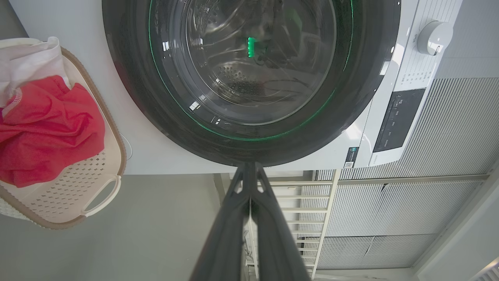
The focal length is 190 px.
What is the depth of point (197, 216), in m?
1.276
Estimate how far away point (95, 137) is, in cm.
35.0
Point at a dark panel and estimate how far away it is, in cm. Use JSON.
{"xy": [397, 119], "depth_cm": 43.7}
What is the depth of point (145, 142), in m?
0.484
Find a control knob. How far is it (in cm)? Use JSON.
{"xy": [434, 36], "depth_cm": 32.8}
